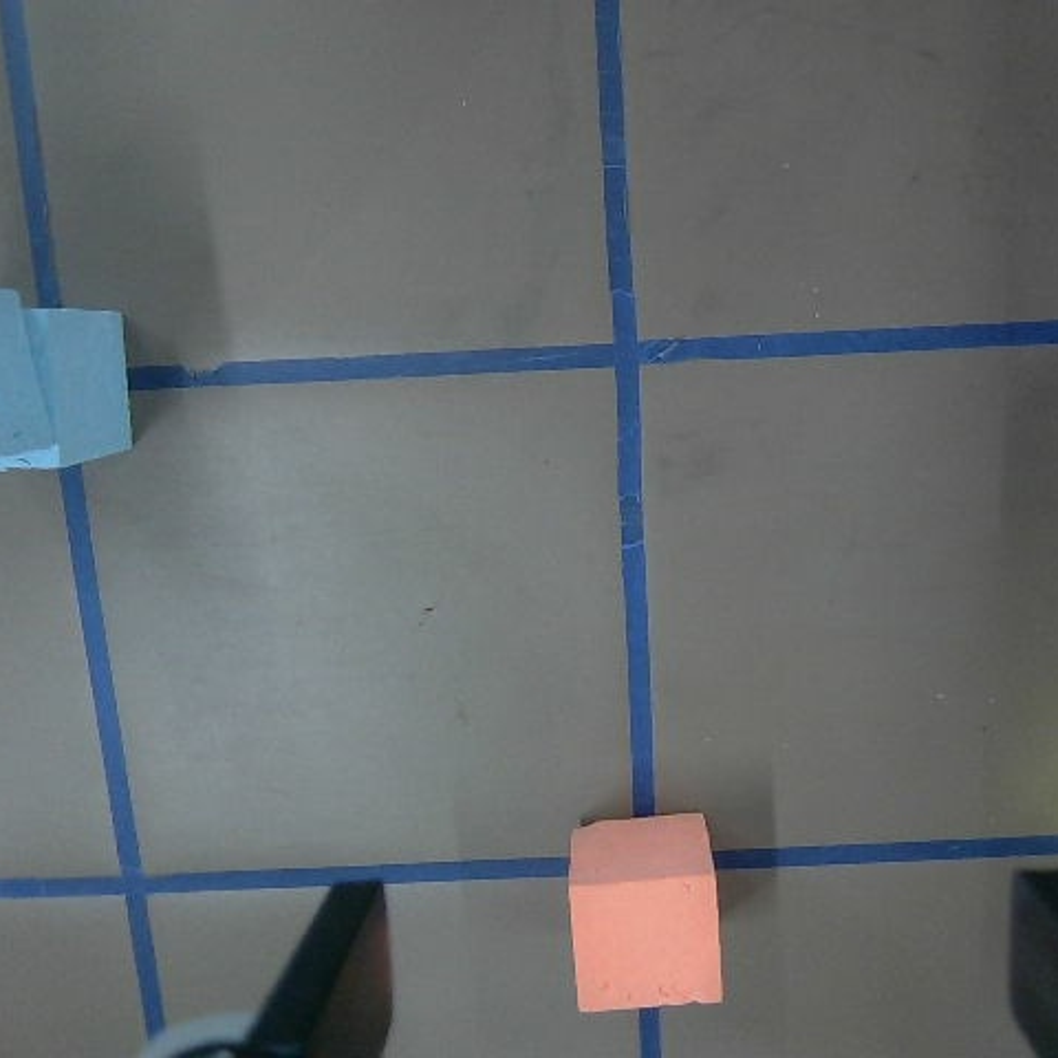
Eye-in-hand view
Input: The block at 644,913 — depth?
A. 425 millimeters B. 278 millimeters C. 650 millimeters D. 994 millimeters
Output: A
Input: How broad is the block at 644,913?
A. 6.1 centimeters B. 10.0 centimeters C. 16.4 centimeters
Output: A
